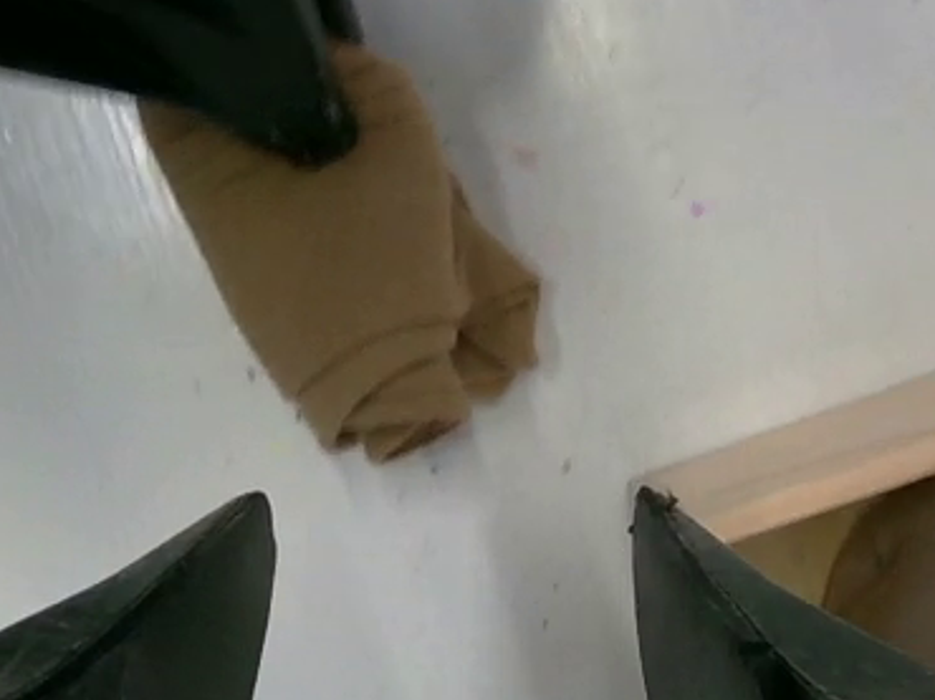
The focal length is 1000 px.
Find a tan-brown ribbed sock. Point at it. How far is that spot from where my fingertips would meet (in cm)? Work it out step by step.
Where the fingertips would meet: at (447, 520), depth ~ 14.9 cm
Tan-brown ribbed sock: at (380, 307), depth ~ 18.9 cm
Forward = object depth - fingertip depth = 18.9 - 14.9 = 4.0 cm
Right of the fingertips ~ -1.4 cm
Down from the fingertips ~ -3.5 cm
Distance = sqrt(forward**2 + right**2 + down**2) = sqrt(4.0**2 + (-1.4)**2 + (-3.5)**2) = 5.5 cm
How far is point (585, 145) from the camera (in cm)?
22.9
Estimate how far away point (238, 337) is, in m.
0.24
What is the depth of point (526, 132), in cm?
22.9
